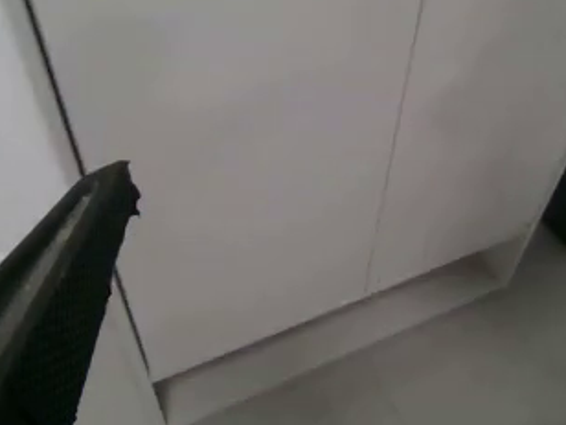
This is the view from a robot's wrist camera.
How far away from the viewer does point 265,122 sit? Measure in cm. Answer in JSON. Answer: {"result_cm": 31.0}
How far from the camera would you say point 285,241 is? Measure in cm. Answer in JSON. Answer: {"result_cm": 39.4}
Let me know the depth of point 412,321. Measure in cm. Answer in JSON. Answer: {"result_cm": 68.3}
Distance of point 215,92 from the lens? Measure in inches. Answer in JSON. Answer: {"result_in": 11.1}
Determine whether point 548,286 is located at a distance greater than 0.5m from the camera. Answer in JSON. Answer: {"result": true}
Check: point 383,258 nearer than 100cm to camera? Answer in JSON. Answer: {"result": true}
